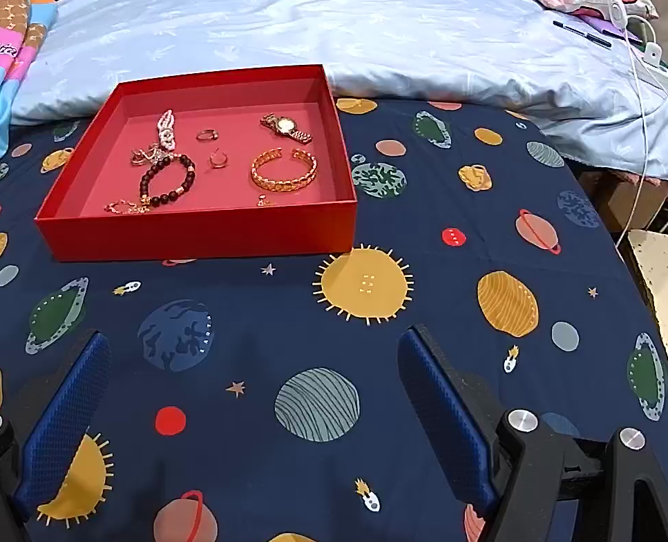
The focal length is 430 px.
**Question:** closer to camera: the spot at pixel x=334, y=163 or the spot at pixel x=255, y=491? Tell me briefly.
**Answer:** Looks like the spot at pixel x=255, y=491.

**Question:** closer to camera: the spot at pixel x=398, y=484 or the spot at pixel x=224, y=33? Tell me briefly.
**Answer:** Looks like the spot at pixel x=398, y=484.

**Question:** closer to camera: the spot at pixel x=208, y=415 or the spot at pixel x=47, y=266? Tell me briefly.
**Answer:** Looks like the spot at pixel x=208, y=415.

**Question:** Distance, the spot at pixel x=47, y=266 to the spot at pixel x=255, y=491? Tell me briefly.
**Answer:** About 247 millimeters.

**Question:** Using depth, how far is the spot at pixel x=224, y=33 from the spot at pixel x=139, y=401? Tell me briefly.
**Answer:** Best guess: 523 millimeters.

